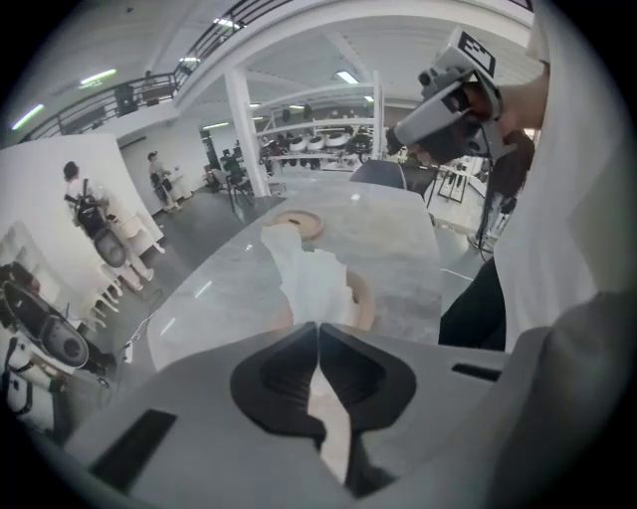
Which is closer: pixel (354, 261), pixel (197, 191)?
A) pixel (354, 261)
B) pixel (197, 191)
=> A
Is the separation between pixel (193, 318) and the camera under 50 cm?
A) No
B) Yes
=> B
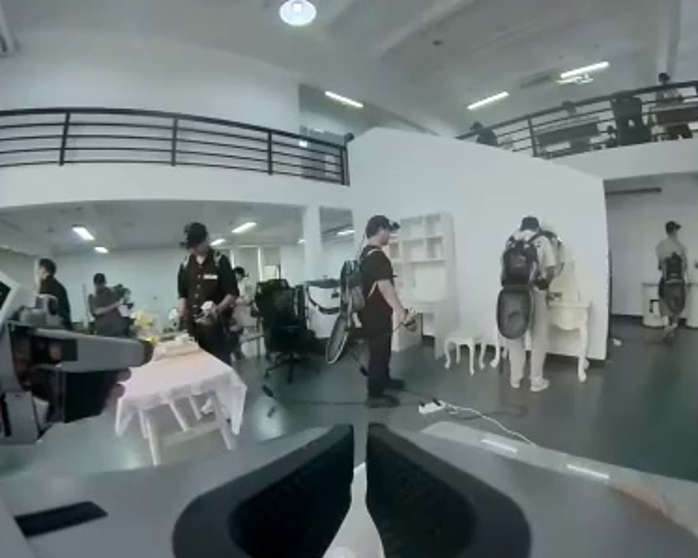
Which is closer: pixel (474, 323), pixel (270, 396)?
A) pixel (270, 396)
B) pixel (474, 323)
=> A
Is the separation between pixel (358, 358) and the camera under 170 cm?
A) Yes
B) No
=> B
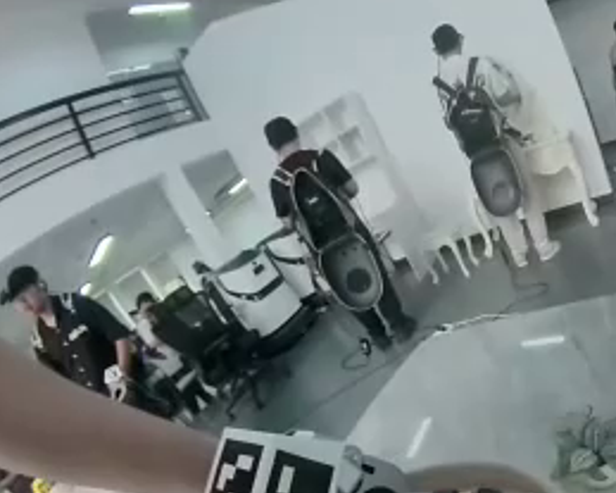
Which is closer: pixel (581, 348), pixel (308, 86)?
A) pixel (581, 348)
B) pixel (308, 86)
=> A
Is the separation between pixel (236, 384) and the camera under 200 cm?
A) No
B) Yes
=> A
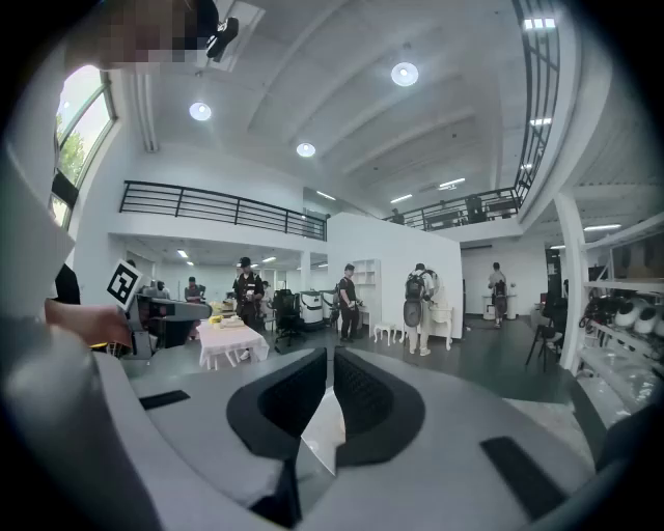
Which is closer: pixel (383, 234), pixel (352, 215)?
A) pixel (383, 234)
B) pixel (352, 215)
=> A
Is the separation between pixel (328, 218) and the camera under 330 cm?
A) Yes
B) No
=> B
